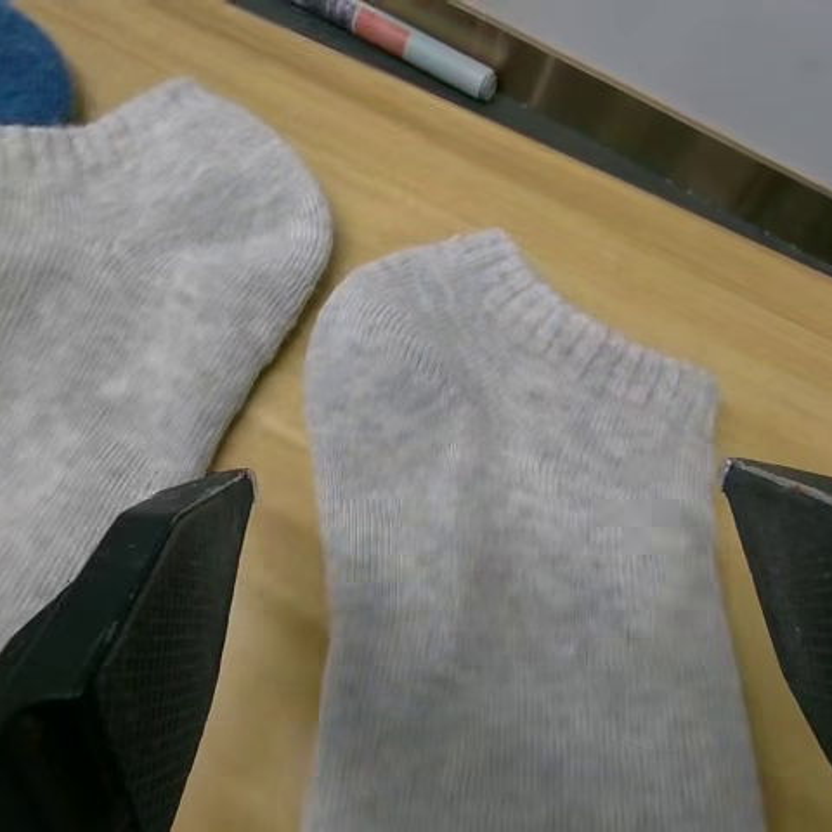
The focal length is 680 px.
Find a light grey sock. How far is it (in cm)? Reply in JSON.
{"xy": [531, 675], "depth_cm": 12.3}
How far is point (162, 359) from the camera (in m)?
0.145
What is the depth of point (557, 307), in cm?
16.5
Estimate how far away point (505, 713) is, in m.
0.120
